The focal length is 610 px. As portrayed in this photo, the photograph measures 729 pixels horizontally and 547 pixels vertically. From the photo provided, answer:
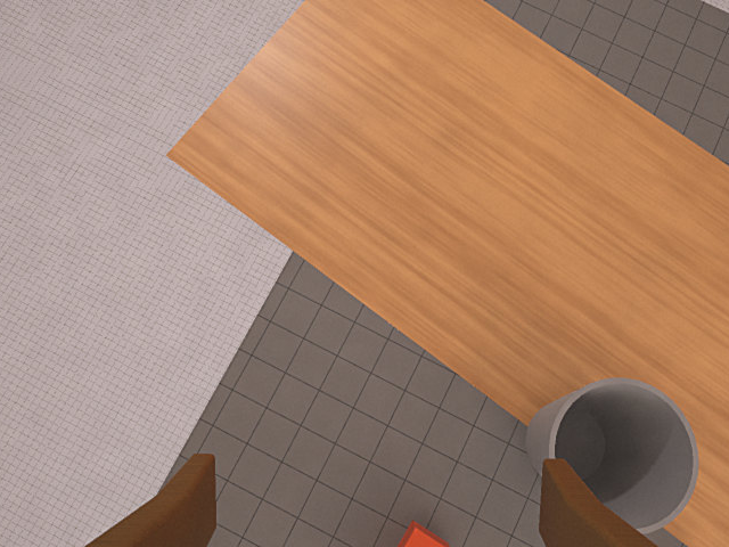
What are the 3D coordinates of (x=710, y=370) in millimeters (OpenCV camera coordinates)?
(240, 68, 410)

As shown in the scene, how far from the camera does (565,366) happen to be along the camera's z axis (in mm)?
412

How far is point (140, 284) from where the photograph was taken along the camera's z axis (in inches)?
46.49

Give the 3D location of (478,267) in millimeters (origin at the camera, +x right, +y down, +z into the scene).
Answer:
(81, -4, 427)

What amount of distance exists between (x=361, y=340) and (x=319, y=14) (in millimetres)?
253

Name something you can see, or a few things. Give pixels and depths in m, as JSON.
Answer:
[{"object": "cup", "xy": [622, 448], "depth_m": 0.375}]

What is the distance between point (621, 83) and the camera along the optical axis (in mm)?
456

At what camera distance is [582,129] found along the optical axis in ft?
1.470

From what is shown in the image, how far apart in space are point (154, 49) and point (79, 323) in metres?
0.580

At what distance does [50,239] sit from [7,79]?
1.180 ft

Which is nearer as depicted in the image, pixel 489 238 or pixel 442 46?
pixel 489 238

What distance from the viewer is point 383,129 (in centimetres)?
44.9

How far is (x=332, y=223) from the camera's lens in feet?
1.424

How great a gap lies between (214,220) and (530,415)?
920 mm

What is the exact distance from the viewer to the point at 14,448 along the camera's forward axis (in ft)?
3.675

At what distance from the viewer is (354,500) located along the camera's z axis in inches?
15.56
